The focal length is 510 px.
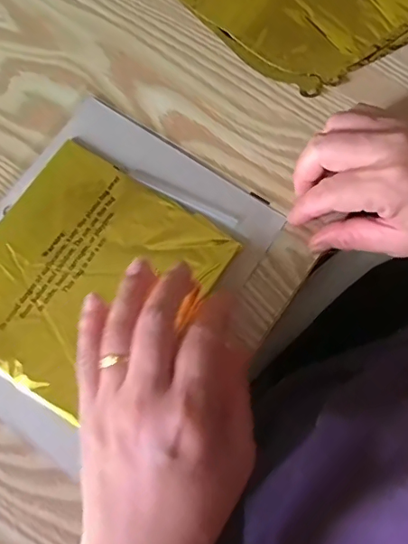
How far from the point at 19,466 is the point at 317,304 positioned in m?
0.208

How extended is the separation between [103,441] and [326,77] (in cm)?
27.6

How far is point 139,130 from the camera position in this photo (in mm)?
346

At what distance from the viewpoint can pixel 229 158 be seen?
0.342 metres

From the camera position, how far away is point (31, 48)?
370 mm

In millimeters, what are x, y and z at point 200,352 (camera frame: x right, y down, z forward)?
(-1, 37, 254)

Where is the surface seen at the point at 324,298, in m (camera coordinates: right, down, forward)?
(0.086, 0.017, 0.366)

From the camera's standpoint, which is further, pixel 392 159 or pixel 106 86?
pixel 106 86

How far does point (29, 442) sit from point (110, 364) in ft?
0.272

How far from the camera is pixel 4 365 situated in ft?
1.035

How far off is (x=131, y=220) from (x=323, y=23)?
20.5 centimetres

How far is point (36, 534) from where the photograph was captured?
11.78 inches

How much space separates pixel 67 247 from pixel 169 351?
0.372 feet

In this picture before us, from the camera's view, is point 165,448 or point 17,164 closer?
point 165,448

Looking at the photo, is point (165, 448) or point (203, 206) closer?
point (165, 448)

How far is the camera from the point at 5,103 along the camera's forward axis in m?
0.361

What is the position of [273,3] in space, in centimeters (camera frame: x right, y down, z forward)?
(5.3, -20.5, 36.2)

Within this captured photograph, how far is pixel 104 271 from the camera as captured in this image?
0.321 metres

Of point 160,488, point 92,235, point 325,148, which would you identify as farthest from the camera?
point 92,235

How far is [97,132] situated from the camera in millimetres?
347

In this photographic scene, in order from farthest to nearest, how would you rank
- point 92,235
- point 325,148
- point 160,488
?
1. point 92,235
2. point 325,148
3. point 160,488

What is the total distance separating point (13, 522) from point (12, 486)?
0.057 feet

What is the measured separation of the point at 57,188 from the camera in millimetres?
337
